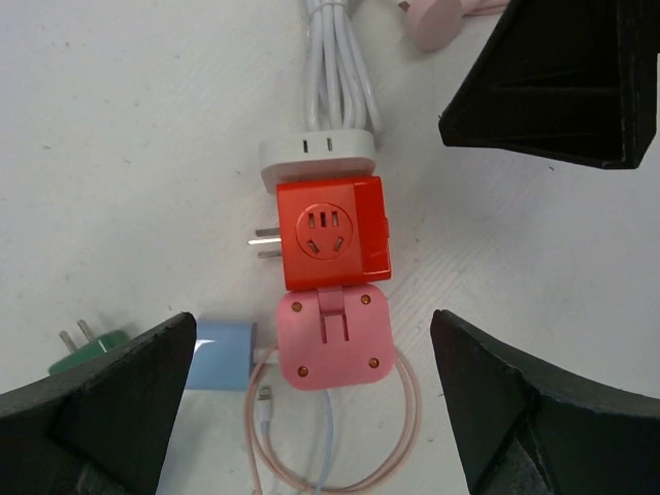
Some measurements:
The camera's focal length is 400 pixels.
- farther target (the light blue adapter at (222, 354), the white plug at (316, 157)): the light blue adapter
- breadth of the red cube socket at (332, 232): 5.8 cm
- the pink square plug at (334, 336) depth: 22.5 cm
